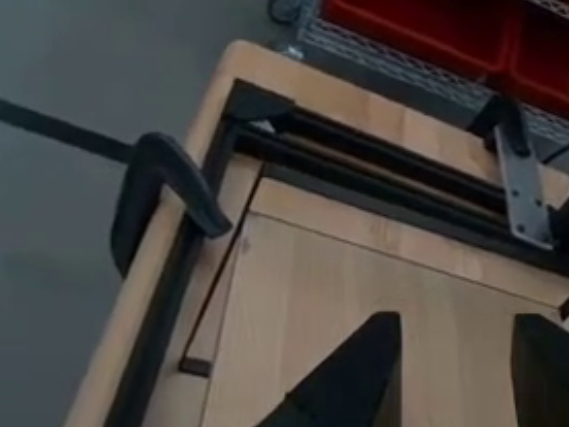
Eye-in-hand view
Question: Kindly provide the distance between the spot at pixel column 13, row 242 and the spot at pixel column 3, row 223. (Unit: meters) Use a full sentence.
Answer: Going straight from the spot at pixel column 13, row 242 to the spot at pixel column 3, row 223 covers 0.05 metres.

Question: Depth of the spot at pixel column 3, row 223 from the viewer? (Unit: meters) Use a full sentence.
Answer: The spot at pixel column 3, row 223 lies at roughly 1.46 metres from the camera.

Question: Now find how far the spot at pixel column 260, row 335 is from the spot at pixel column 473, row 362. (Unit: meters) Use a full sentence.
Answer: Between the spot at pixel column 473, row 362 and the spot at pixel column 260, row 335, the distance is 0.11 metres.

Question: What's the camera depth reading for the spot at pixel column 504, row 244? (Unit: meters) Use a full sentence.
Answer: From the lens, the spot at pixel column 504, row 244 is about 0.64 metres away.

